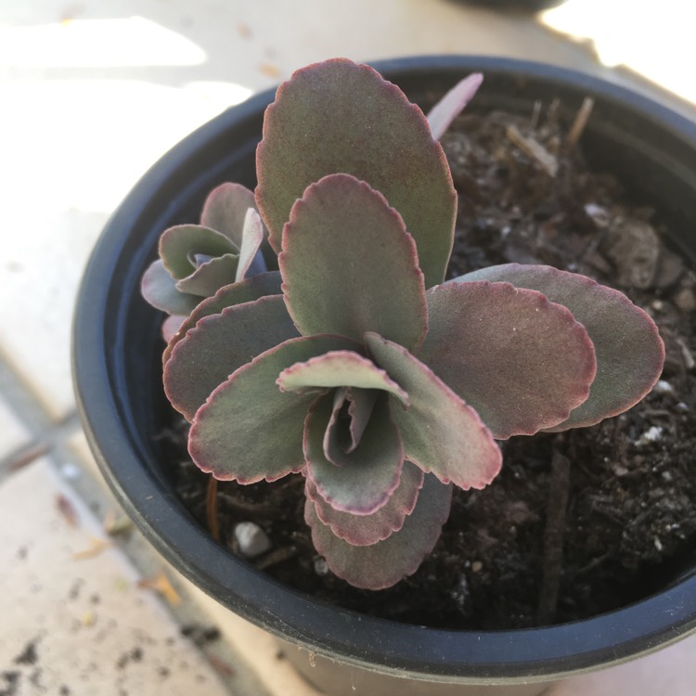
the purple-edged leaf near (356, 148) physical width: 1.7 inches
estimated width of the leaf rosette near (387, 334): 4.0 inches
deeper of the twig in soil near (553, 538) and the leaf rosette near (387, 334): The twig in soil
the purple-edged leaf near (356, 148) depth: 9.3 inches
